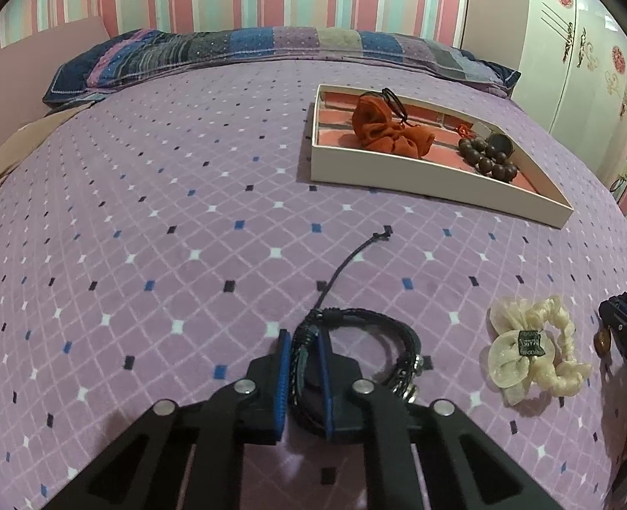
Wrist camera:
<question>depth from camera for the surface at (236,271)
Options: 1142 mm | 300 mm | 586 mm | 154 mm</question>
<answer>154 mm</answer>
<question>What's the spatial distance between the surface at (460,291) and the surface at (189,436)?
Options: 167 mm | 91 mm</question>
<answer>167 mm</answer>
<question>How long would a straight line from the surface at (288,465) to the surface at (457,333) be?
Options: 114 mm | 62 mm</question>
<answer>114 mm</answer>
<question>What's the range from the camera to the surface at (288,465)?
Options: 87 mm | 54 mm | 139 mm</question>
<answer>87 mm</answer>
